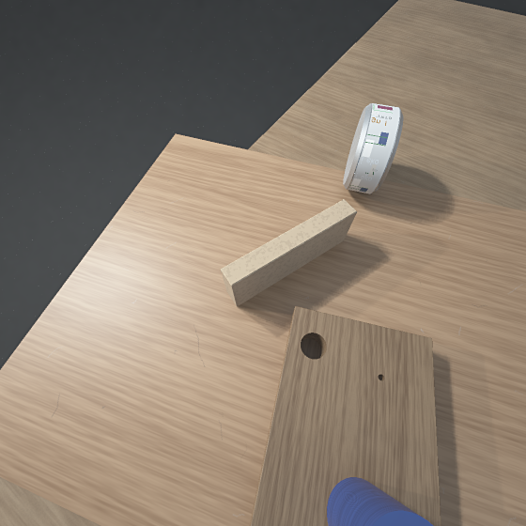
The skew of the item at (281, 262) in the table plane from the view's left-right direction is 34°.
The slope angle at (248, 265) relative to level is 0°.
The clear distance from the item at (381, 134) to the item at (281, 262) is 3.7 centimetres.
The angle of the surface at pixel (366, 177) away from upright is 1°.
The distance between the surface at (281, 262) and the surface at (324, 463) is 14.3 centimetres.
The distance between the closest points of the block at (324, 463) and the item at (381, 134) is 14.0 centimetres.
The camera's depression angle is 61°.
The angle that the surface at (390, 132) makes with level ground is 29°.
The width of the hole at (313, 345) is 2.0 centimetres.
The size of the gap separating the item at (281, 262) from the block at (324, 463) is 3.4 centimetres.
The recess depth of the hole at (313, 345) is 2.1 centimetres.
